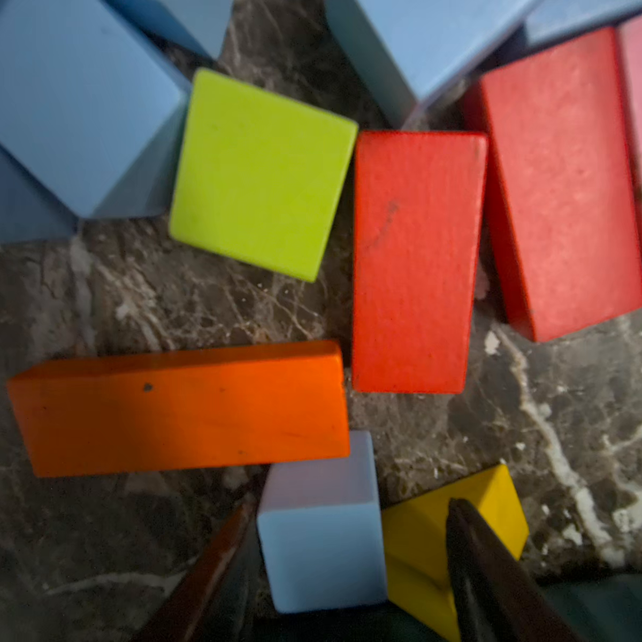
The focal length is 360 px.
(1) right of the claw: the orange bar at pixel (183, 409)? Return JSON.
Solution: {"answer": false}
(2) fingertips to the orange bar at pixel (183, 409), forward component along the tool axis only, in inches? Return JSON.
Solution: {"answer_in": 0.5}
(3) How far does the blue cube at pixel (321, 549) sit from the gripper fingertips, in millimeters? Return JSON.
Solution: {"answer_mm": 10}
